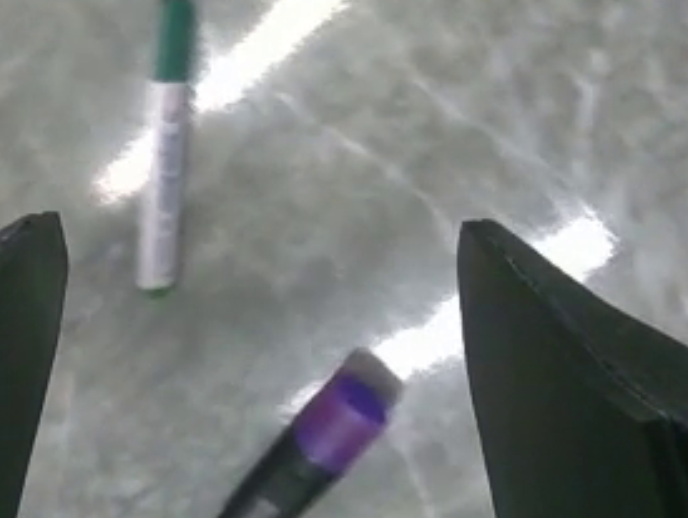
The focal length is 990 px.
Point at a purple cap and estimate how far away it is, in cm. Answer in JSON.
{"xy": [340, 418], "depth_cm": 36.6}
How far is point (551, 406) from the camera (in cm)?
9.6
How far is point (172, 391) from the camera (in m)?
0.42
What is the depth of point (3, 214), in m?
0.42
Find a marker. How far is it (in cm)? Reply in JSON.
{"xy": [174, 61], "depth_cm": 35.5}
